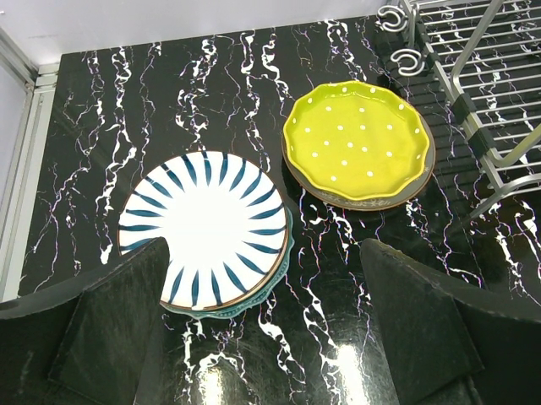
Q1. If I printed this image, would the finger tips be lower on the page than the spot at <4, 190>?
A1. yep

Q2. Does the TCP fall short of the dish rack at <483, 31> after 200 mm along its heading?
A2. yep

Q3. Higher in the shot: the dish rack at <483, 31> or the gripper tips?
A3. the dish rack at <483, 31>

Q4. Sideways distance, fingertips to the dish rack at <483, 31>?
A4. 25 cm right

